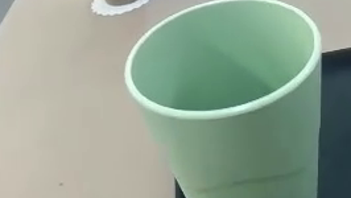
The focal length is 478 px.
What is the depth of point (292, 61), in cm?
23.5
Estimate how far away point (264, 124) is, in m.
0.182
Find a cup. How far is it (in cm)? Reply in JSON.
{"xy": [232, 140], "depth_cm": 18.4}
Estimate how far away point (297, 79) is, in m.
0.180
